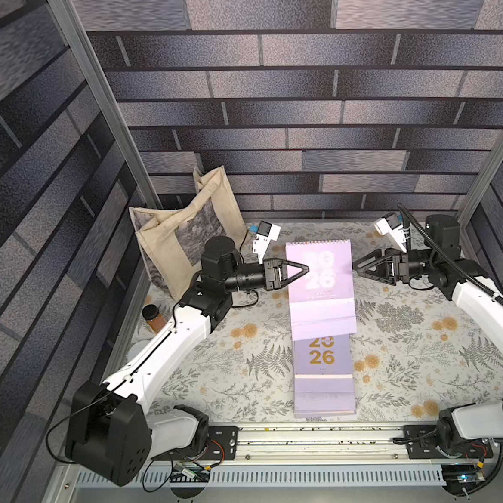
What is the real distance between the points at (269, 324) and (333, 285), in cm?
33.9
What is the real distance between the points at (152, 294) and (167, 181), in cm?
40.8
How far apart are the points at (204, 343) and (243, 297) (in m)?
0.186
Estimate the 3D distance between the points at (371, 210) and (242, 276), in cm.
77.0
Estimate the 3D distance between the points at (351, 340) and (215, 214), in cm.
58.8
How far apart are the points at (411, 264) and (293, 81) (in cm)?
60.4
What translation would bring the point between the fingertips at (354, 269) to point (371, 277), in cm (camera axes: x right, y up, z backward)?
2.9, -1.5, 3.5
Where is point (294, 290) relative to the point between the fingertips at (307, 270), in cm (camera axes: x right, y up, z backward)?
-2.9, -4.3, 2.0
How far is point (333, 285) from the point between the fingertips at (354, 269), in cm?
6.0
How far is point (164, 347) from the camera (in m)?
0.488
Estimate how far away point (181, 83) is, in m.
0.873
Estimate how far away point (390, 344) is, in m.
0.920
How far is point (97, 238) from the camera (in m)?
0.874
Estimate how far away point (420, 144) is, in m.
1.032
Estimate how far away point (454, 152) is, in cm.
105.4
